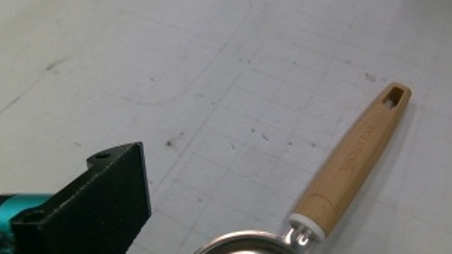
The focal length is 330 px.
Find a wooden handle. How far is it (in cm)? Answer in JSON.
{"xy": [333, 187], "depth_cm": 16.4}
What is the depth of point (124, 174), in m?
0.08
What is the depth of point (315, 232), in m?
0.15
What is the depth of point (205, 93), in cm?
22.5
